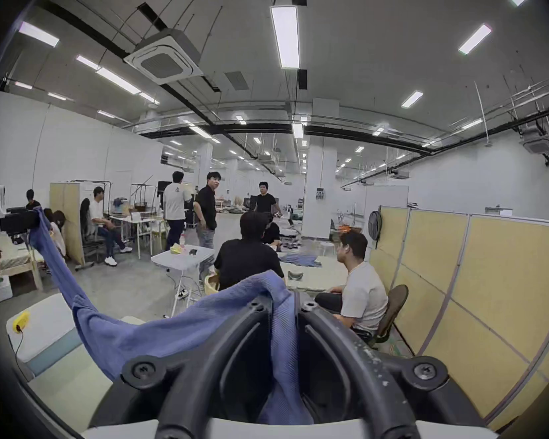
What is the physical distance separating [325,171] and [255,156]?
9.885 ft

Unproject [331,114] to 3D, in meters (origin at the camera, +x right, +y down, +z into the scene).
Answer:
(1.990, -3.733, 5.822)

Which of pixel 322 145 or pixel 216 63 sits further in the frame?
pixel 322 145

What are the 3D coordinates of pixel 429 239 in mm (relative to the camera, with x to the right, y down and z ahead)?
(1495, 214, 1408)

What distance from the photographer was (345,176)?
23.460 feet

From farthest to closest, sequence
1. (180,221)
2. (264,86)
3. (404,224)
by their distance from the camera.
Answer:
(264,86)
(180,221)
(404,224)

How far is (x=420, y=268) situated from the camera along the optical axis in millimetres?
1477

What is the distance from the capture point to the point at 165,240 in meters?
4.086

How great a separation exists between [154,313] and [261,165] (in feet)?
22.389

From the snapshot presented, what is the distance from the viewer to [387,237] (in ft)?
7.893

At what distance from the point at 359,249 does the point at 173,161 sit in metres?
8.092

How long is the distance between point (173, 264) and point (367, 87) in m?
6.743

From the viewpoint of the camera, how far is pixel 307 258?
275.2 cm

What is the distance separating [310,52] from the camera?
3588 millimetres

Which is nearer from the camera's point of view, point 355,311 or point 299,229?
point 355,311

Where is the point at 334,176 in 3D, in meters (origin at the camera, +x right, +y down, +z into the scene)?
(2.043, -1.470, 6.160)

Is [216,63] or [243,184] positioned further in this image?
[243,184]

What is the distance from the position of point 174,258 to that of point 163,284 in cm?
118.1

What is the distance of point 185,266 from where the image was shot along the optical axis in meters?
1.548

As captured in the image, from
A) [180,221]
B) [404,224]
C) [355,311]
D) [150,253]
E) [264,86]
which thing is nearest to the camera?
[355,311]

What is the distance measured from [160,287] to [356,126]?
24.573 ft

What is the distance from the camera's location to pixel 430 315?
1.121 metres

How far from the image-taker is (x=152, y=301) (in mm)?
1920
